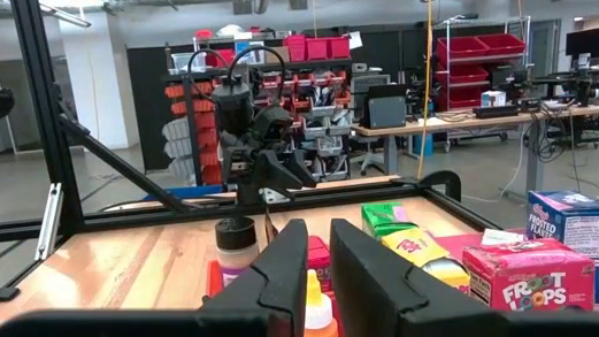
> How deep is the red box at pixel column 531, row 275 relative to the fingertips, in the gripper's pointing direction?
12.2 centimetres
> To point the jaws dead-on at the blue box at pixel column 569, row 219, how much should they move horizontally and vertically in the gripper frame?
25.5 centimetres to the right / 10.5 centimetres down
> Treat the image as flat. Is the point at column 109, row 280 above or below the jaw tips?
below
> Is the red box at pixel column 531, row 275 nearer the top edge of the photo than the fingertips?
no
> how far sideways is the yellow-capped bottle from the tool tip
2.0 centimetres to the right
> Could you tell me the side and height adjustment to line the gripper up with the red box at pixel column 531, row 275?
16.6 centimetres to the right / 10.4 centimetres down
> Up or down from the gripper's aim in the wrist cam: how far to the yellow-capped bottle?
14.7 centimetres down
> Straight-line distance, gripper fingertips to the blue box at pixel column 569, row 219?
34.5 centimetres
